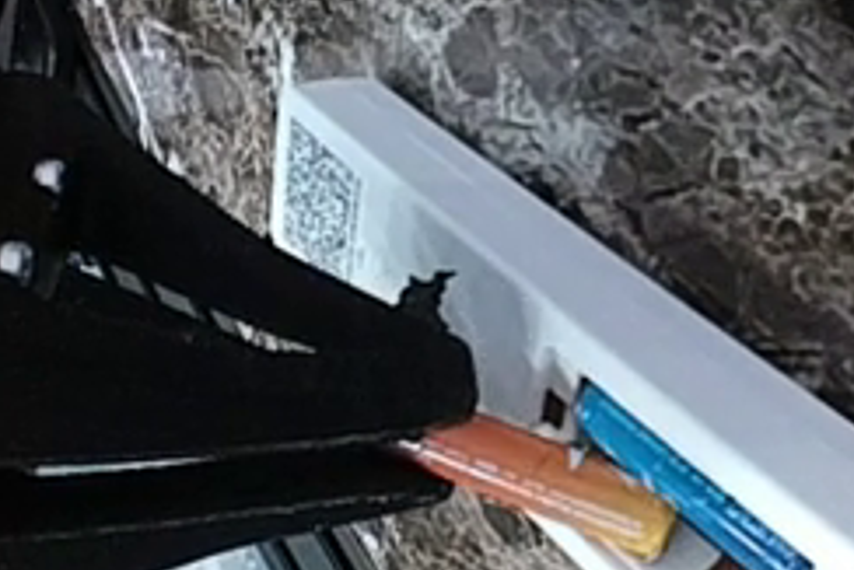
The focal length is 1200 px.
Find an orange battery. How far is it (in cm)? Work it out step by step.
Pixel: (491, 459)
Endpoints: (429, 434), (671, 527)
Apparent size = sqrt((671 - 429)^2 + (527 - 434)^2) = 259 px
Physical size ≈ 3.4 cm
Depth = focal length * physical size / apparent size = 1200 * 3.4 / 259 = 15.8 cm
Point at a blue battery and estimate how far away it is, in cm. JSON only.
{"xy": [719, 515], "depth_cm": 14.0}
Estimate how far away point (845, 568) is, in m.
0.123
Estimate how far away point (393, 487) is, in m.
0.154
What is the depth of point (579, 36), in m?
0.182
